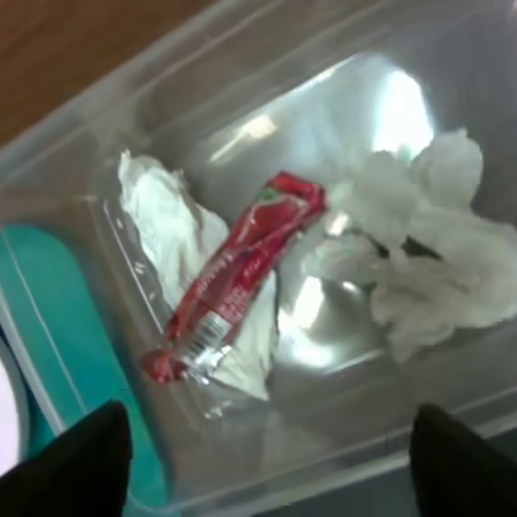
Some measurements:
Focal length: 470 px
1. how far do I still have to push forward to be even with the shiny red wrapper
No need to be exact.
6 inches.
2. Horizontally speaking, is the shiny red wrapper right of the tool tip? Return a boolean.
False
